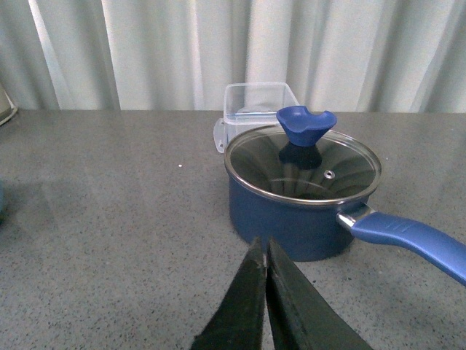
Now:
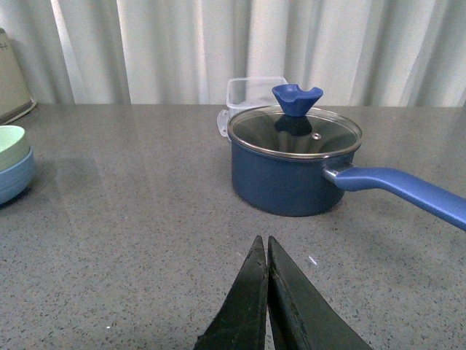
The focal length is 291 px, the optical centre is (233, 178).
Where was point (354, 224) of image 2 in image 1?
[370, 271]
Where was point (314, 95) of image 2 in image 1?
[326, 125]
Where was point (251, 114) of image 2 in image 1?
[251, 135]
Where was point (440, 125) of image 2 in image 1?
[456, 135]
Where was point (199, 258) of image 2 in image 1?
[190, 323]
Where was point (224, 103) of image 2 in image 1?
[222, 109]
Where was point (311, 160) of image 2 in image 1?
[323, 206]
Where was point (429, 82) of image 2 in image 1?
[442, 85]
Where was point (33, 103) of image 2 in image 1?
[13, 110]
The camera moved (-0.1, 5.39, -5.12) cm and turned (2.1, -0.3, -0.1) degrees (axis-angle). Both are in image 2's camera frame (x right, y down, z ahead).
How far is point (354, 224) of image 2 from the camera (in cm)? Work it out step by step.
Same point in image 1: (370, 271)
Lens distortion: small
With the camera's turn undone = (370, 271) rotated by (-2.1, 0.3, 0.1) degrees = (373, 283)
Shift in y = 283 − 224 = 59 px
Pixels from centre = 283 − 178 = 105 px
Depth = (focal length × move down − pixels from centre × move ahead) ÷ shift = (291 × 5.39 − 105 × (-5.12)) ÷ 59 = (1568.49 − (-537.6)) ÷ 59 = 2106.09 ÷ 59 = 35.7 cm
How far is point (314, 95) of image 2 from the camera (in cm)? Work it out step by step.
Same point in image 1: (326, 125)
Lens distortion: small
With the camera's turn undone = (326, 125) rotated by (-2.1, 0.3, 0.1) degrees = (327, 136)
Shift in y = 136 − 95 = 41 px
Pixels from centre = 136 − 178 = -42 px
Depth = (focal length × move down − pixels from centre × move ahead) ÷ shift = (291 × 5.39 − (-42) × (-5.12)) ÷ 41 = (1568.49 − 215.04) ÷ 41 = 1353.45 ÷ 41 = 33.0 cm
